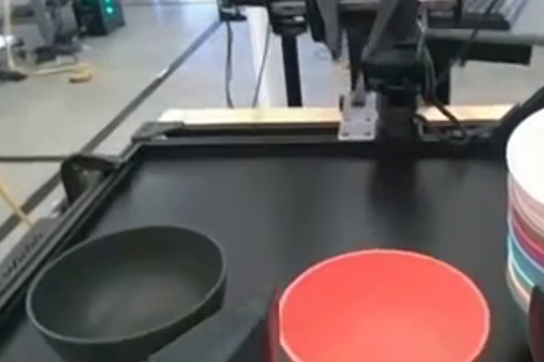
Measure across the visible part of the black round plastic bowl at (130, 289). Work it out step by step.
Actual size ≈ 14.9 cm
Opposite edges: (48, 343), (209, 238)
Size in pixels = √((209 - 48)² + (343 - 238)²) = 192 px
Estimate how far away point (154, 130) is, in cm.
86.9
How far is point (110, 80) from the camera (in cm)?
388.4
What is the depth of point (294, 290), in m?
0.444
